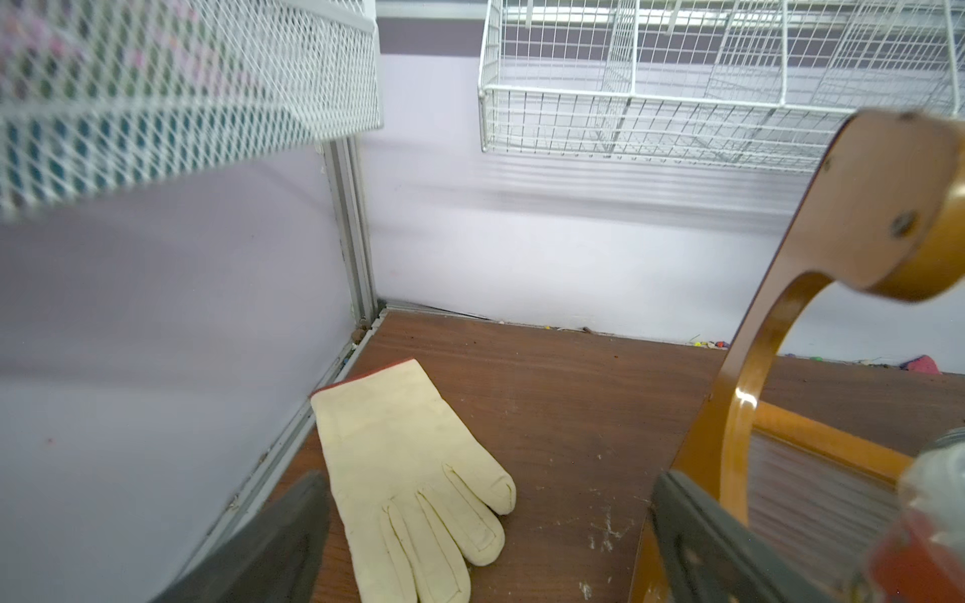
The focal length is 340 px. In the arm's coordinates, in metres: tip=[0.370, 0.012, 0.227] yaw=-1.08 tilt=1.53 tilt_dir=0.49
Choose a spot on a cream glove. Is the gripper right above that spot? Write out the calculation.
Cream glove: at (413, 476)
Going straight down, the gripper lands: below the image
Gap right in the image ≈ -0.061 m
Gap up in the image ≈ 0.139 m
Image right, in the arm's axes = (cos(yaw), sin(yaw)) = (cos(-1.08), sin(-1.08)) = (0.471, -0.882)
Image up, in the arm's axes = (-sin(yaw), cos(yaw)) = (0.882, 0.471)
Move = gap right * image right + gap up * image up = -0.061 * (0.471, -0.882) + 0.139 * (0.882, 0.471) = (0.094, 0.119) m
Goal = tip + move = (0.370, 0.012) + (0.094, 0.119) = (0.464, 0.131) m
Length of the move = sqrt(0.094^2 + 0.119^2) = 0.152 m
Lined up (within 0.02 m)? 0.152 >= 0.02, so no
